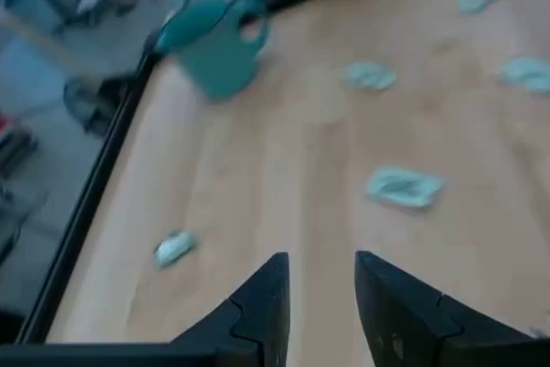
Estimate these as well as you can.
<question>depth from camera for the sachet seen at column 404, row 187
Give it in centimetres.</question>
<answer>Roughly 31.1 cm from the viewpoint.</answer>
